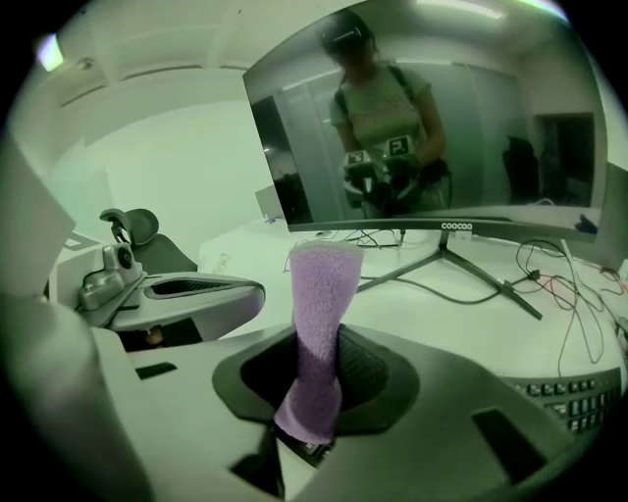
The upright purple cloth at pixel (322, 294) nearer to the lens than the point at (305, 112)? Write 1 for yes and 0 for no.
1
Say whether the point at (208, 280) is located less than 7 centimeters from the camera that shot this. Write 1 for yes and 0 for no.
0
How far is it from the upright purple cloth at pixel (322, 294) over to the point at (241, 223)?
The real-world distance between the upright purple cloth at pixel (322, 294) and the point at (241, 223) is approximately 196.5 centimeters.
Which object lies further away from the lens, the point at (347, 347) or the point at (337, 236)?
Of the pair the point at (347, 347) and the point at (337, 236), the one farther out is the point at (337, 236).
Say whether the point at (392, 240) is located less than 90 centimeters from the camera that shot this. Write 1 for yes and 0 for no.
1
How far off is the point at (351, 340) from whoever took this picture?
The point at (351, 340) is at a depth of 7.2 centimeters.
